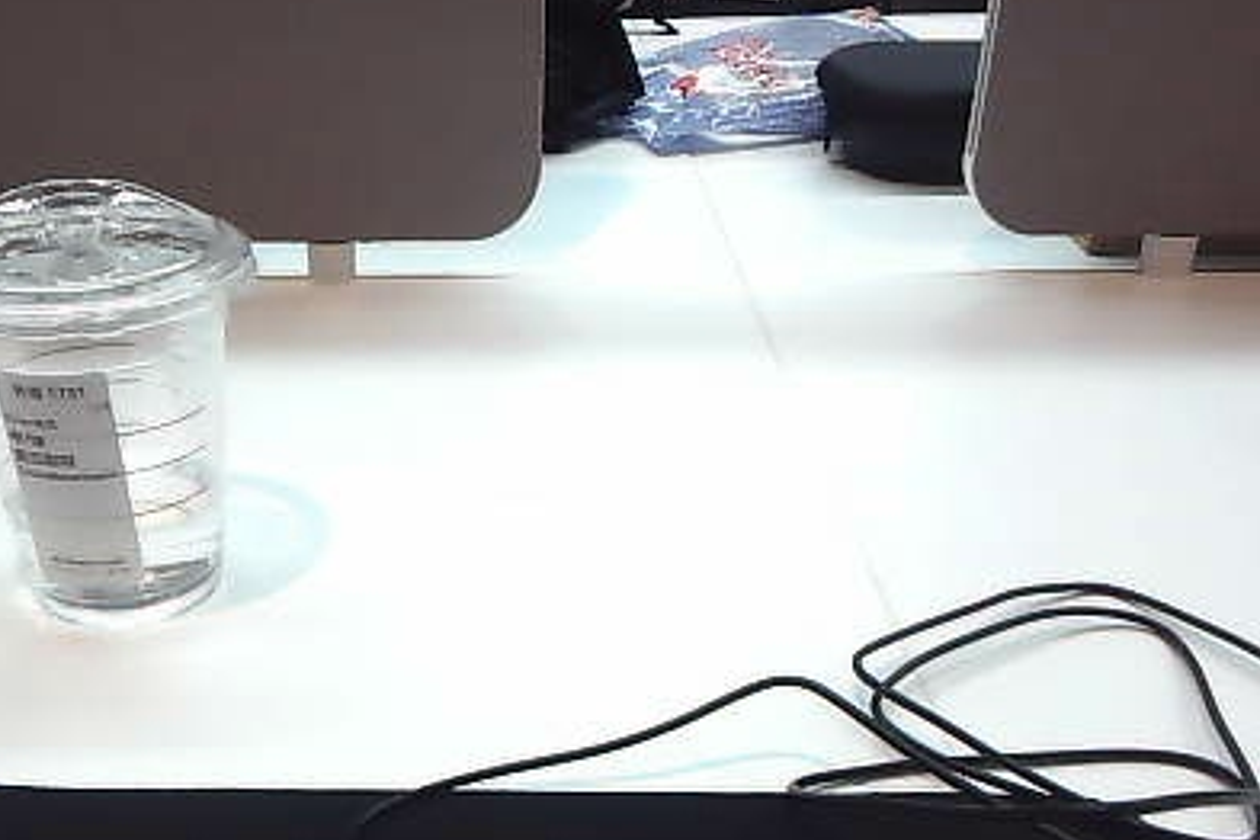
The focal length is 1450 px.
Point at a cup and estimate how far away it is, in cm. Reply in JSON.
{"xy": [75, 296], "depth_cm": 38.5}
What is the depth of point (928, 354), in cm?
63.2
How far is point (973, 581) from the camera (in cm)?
45.9
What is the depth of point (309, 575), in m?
0.470
